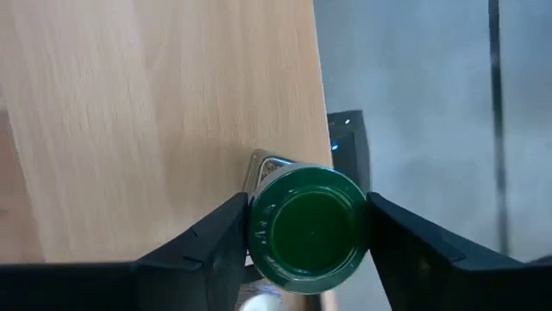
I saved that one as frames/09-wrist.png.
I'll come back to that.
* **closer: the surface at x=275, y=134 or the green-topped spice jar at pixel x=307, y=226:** the green-topped spice jar at pixel x=307, y=226
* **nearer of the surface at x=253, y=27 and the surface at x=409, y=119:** the surface at x=253, y=27
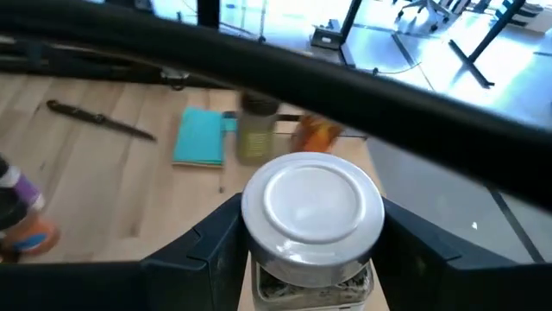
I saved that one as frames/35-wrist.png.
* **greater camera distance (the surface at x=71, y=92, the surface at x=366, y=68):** the surface at x=366, y=68
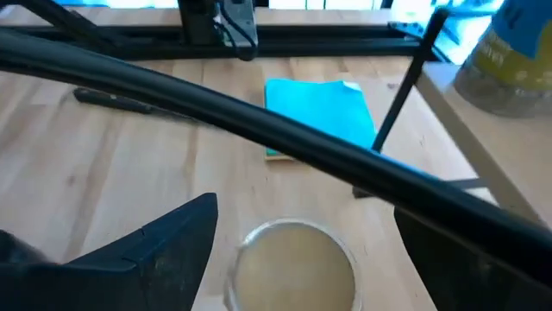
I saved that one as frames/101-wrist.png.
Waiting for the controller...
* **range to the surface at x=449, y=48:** 18 inches
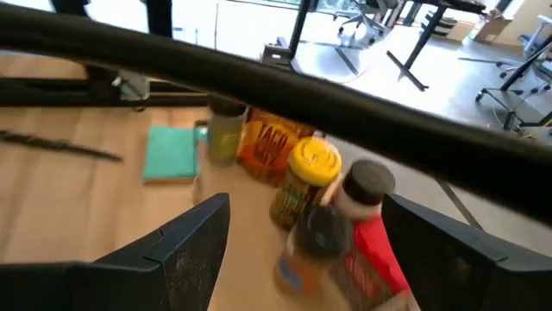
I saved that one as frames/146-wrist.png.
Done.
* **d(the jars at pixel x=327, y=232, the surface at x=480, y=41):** 202 inches
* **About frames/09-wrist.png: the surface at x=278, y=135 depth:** 8 inches
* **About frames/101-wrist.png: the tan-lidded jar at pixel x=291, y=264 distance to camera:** 5 inches
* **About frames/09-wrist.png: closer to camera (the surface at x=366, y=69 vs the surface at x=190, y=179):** the surface at x=190, y=179
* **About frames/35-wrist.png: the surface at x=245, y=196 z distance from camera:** 4 inches
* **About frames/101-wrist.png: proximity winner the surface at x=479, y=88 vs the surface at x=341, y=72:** the surface at x=479, y=88
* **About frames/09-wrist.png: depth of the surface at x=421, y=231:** 3 inches
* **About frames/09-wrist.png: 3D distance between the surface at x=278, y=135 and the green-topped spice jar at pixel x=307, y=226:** 5 inches
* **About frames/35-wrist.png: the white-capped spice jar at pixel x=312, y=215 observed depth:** 3 inches
